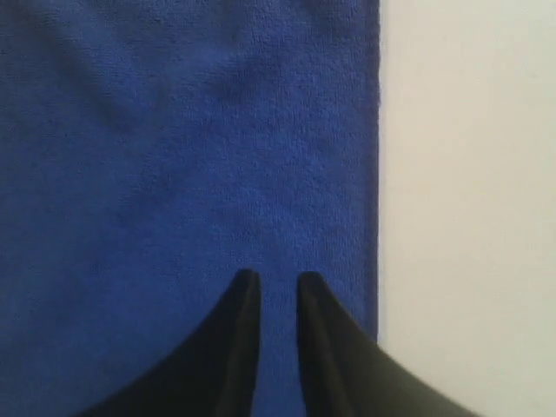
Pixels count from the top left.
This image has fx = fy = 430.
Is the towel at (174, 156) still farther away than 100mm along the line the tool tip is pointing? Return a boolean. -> false
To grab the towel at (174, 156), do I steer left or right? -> left
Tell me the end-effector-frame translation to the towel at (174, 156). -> 42mm to the left; 22mm up; 74mm forward
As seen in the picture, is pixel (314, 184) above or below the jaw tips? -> above
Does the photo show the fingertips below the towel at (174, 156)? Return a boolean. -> true
